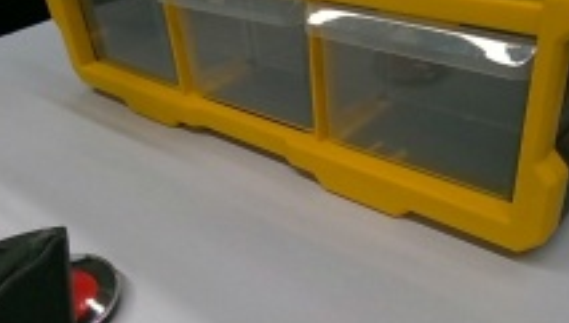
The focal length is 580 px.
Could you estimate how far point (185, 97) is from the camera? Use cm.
41.3
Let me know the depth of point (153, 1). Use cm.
40.1
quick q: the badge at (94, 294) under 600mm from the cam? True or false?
true
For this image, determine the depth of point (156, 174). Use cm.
37.3
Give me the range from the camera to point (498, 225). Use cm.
26.8
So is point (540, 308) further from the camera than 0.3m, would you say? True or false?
false
